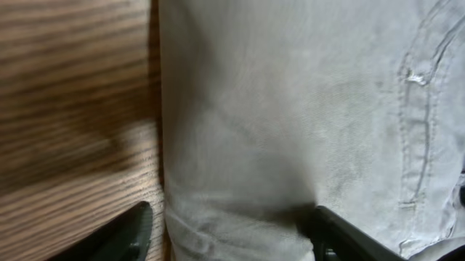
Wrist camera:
Compared with the fingertips, the grey cloth @ (290, 109) sits off to the side by one inch right.
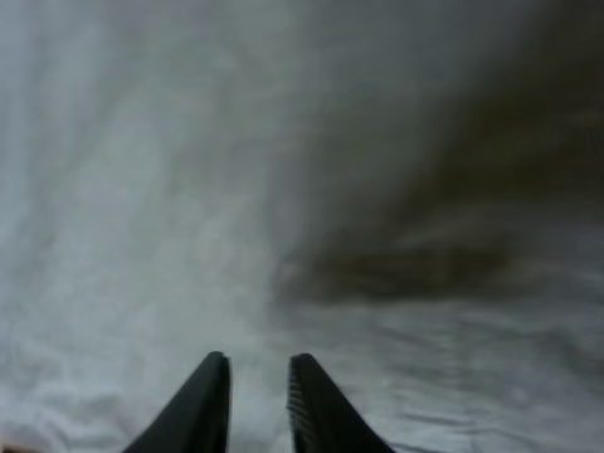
Compared with the fingertips, the grey cloth @ (111, 189) sits off to the side by two inches left.
